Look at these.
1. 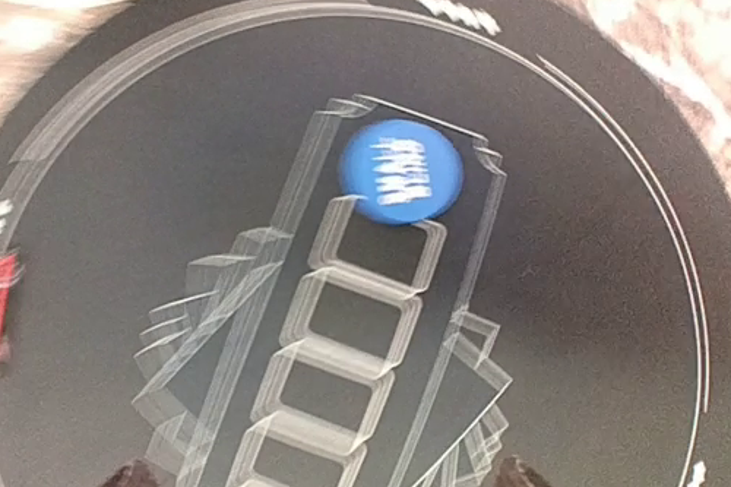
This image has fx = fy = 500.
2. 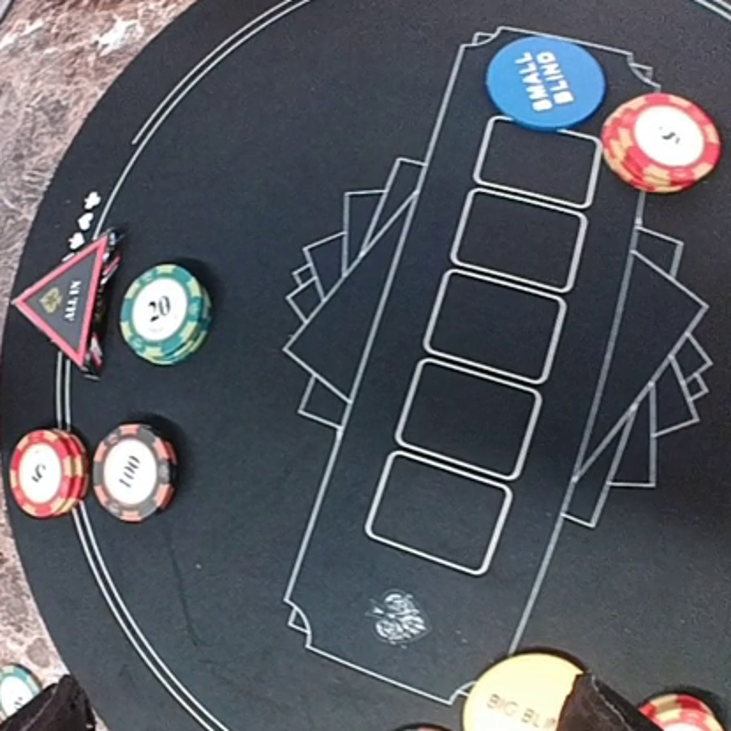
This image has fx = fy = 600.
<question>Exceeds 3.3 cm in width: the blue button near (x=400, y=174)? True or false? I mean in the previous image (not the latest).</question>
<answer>true</answer>
